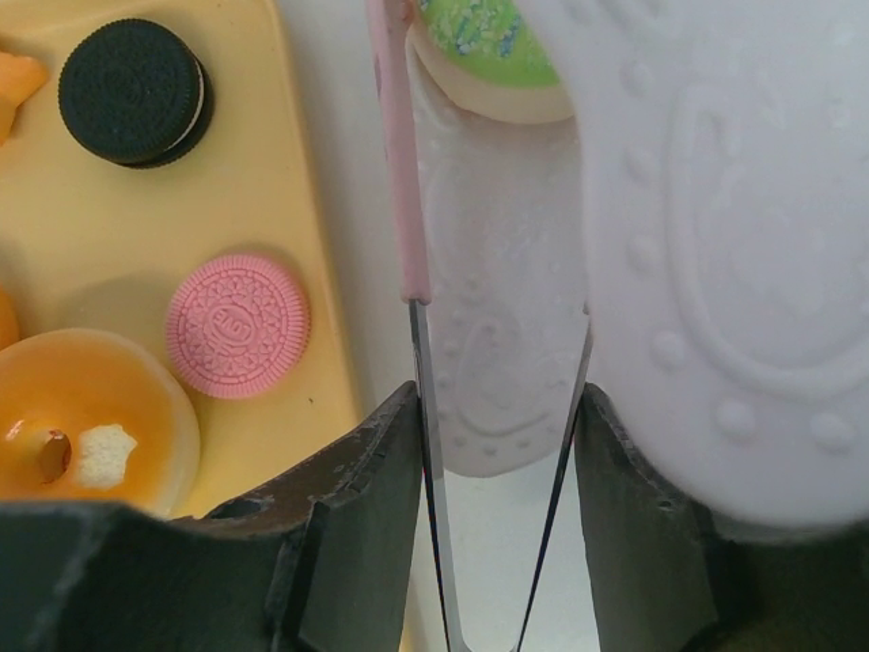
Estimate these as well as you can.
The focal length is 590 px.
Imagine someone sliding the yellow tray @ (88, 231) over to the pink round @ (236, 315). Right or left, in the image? Right.
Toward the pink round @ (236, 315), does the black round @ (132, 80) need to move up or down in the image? Down.
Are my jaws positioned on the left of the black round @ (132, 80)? No.
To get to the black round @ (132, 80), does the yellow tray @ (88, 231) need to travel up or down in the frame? Up.
